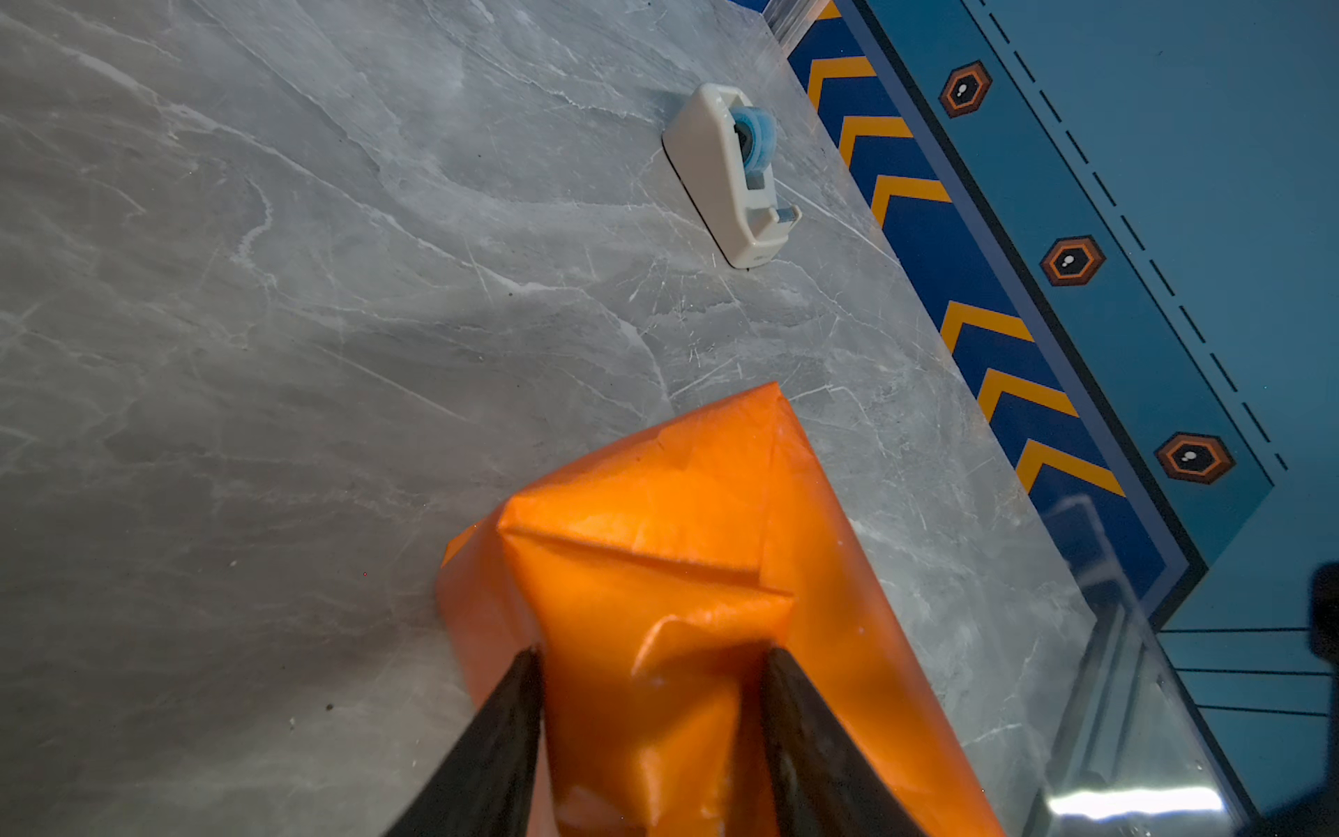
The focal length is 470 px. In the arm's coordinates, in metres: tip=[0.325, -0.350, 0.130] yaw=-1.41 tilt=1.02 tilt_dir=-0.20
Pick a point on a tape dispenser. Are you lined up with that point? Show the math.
Tape dispenser: at (731, 173)
Going straight down, the gripper lands at: (648, 681)
Error right in the picture ≈ 0.112 m
Error up in the picture ≈ 0.289 m
Picture right, in the arm's axes = (cos(yaw), sin(yaw)) = (cos(-1.41), sin(-1.41)) = (0.160, -0.987)
Picture up, in the arm's axes = (-sin(yaw), cos(yaw)) = (0.987, 0.160)
Move = error right × picture right + error up × picture up = 0.112 × (0.160, -0.987) + 0.289 × (0.987, 0.160) = (0.303, -0.064) m
Goal = tip + move = (0.325, -0.350) + (0.303, -0.064) = (0.628, -0.414) m
Length of the move = √(0.303² + (-0.064)²) = 0.310 m
Lined up (within 0.02 m)? 0.310 ≥ 0.02, so no
